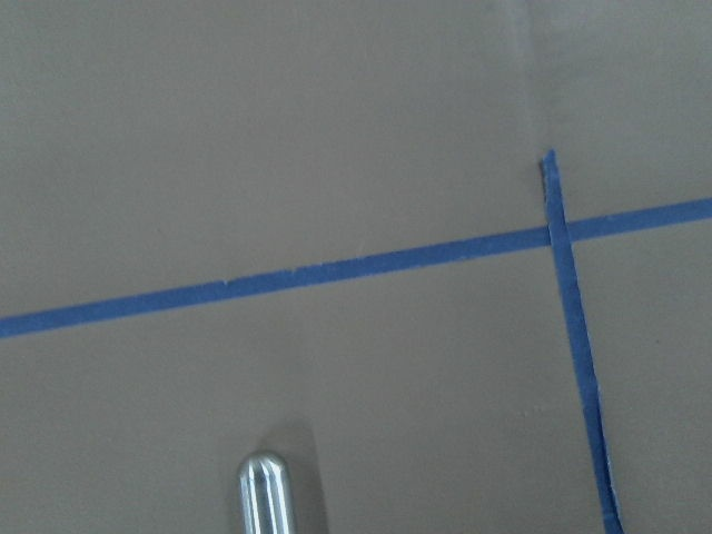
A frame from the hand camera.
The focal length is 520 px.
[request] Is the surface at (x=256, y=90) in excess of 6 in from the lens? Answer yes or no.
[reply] Yes.
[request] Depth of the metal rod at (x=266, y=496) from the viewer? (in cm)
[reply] ~25.1 cm.
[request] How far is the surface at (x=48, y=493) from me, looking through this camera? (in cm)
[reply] ~25.4 cm.
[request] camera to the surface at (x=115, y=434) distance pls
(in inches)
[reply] ~10.0 in.
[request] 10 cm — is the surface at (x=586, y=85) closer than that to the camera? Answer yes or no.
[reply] No.
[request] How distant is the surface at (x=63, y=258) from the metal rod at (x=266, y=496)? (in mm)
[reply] ~155 mm.
